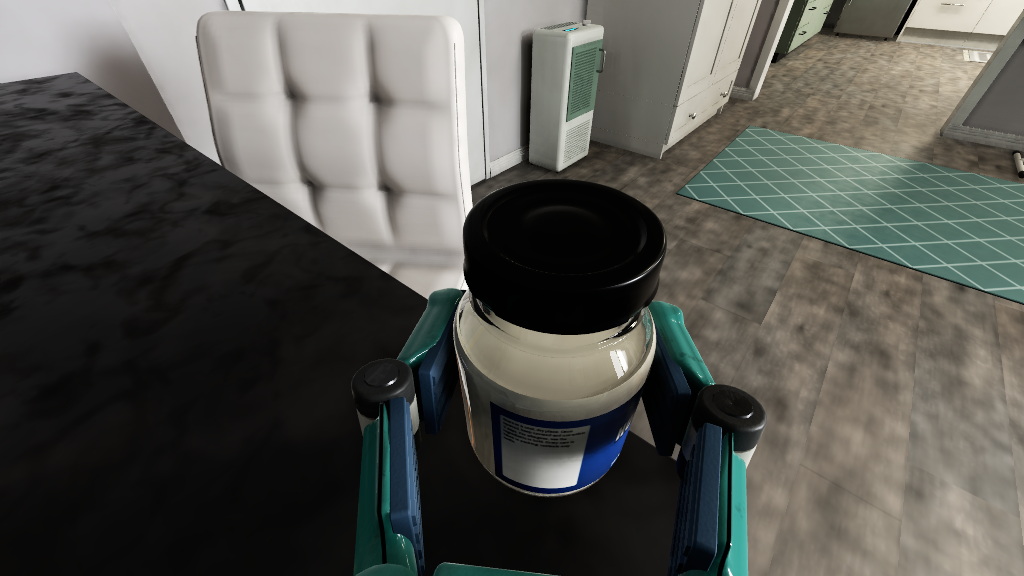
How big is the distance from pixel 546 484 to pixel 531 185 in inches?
3.61

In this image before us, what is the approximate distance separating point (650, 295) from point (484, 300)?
0.126ft

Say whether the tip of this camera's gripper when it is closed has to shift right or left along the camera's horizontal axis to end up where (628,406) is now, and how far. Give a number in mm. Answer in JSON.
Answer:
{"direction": "right", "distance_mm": 19}

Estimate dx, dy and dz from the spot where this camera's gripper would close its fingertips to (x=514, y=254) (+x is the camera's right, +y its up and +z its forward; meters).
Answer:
(-0.012, 0.026, -0.045)

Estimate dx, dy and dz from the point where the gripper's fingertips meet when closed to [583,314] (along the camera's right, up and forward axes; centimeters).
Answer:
(0.2, 1.3, -5.1)

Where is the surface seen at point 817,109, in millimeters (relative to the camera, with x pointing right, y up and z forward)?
(2180, 1273, 2861)

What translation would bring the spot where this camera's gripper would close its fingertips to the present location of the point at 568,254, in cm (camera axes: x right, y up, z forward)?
(0.0, 2.6, -4.4)

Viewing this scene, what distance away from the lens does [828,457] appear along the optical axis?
942 mm

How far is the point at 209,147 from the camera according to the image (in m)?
1.08

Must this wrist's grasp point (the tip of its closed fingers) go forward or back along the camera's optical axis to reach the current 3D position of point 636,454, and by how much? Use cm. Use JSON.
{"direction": "forward", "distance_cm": 5.0}

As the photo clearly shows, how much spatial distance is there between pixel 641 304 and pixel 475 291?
0.126ft

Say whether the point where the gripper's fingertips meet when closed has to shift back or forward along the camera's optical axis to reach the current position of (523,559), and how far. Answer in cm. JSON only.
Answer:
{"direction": "forward", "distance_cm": 1.8}

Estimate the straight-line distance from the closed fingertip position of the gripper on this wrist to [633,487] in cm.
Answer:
8.7

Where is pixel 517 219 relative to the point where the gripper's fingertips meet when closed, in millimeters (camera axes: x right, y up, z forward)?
(-11, 36, -33)

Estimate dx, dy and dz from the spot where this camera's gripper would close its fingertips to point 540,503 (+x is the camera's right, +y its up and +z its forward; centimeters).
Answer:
(-0.1, -7.2, 3.3)

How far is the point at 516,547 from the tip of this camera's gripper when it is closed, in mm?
86

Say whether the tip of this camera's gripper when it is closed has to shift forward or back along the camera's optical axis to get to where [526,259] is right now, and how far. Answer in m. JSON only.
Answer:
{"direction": "back", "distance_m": 0.046}

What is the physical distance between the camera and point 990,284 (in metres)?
1.41

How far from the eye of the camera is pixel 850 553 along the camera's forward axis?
0.80 m

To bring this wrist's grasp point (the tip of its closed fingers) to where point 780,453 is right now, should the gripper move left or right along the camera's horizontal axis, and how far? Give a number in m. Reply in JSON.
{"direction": "right", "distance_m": 0.623}
